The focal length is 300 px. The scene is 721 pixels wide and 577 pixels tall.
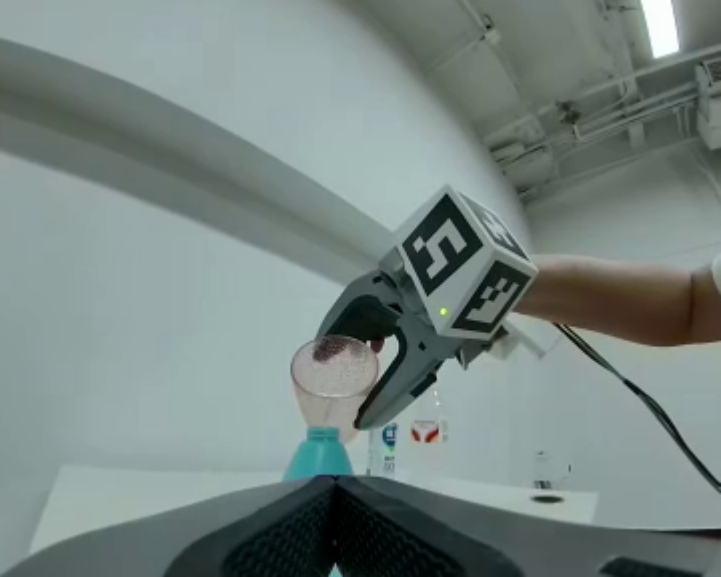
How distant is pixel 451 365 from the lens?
138.6 centimetres

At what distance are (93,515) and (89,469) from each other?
8.64 inches

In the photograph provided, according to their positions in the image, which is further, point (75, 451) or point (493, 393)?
point (493, 393)

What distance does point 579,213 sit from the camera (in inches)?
104.37

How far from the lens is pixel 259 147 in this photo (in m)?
0.706

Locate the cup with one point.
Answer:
(335, 381)

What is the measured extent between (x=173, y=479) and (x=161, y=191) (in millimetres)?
645

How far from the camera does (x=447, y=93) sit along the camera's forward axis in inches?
84.91

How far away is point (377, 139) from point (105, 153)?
3.006 ft

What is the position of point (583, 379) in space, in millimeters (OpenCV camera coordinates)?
(1829, 682, 2104)

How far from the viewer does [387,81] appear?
1416 mm

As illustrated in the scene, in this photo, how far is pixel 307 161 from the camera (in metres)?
0.819

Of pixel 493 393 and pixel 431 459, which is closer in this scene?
pixel 431 459

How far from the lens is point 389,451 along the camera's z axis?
0.604 meters

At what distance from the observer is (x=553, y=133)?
231.4 centimetres

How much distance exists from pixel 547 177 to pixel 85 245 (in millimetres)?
3495

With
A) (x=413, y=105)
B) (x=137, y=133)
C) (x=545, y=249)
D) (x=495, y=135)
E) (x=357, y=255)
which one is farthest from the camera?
(x=545, y=249)

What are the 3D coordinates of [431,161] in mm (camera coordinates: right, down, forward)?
(355, -638, 1477)
